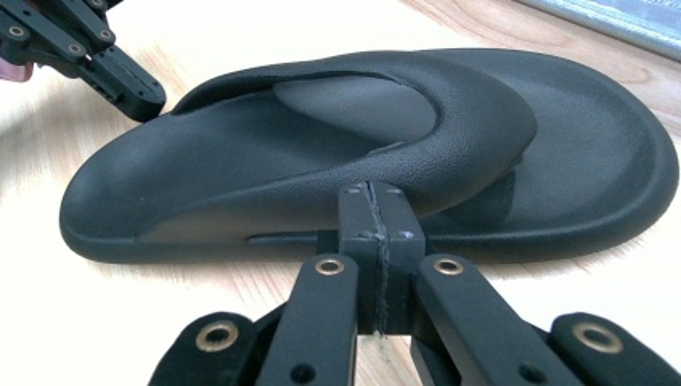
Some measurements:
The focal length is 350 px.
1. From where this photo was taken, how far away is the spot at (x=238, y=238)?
6.1in.
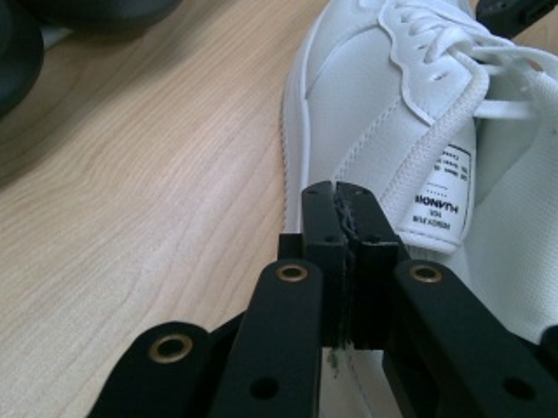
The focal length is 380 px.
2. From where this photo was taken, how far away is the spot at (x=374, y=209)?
3.8in.
